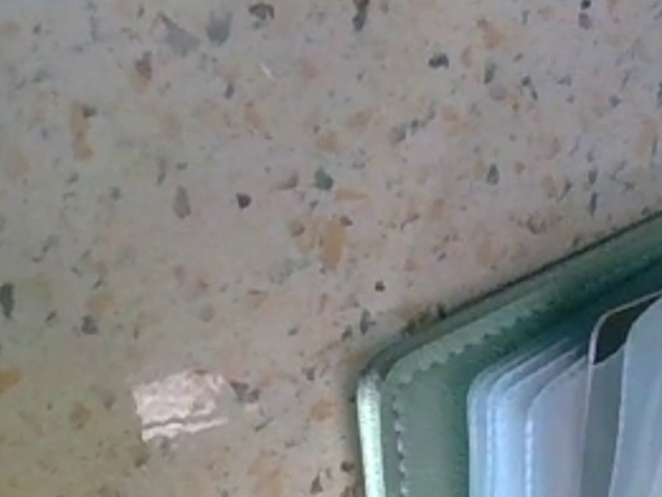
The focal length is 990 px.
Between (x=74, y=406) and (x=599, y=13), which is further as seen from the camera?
(x=599, y=13)

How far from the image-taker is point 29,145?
0.276ft

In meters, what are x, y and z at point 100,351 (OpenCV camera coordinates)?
(-0.022, 0.010, 0.093)

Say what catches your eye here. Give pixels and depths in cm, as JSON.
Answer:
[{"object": "card holder", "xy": [386, 485], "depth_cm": 11.7}]

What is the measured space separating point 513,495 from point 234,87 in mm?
60

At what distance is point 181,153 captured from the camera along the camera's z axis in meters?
0.094

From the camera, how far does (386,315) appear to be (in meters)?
0.116

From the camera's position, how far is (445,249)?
0.393 ft

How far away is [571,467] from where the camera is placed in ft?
0.407

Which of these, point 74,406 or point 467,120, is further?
point 467,120

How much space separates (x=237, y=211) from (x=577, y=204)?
0.054 meters

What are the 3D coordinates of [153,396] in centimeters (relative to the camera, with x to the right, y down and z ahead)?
(-1.8, 1.5, 9.9)

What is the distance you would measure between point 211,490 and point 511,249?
0.162ft

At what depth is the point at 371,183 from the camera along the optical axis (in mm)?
110

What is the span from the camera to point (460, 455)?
12.0 cm

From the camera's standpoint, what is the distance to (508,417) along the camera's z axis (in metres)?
0.116

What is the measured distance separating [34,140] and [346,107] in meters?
0.034
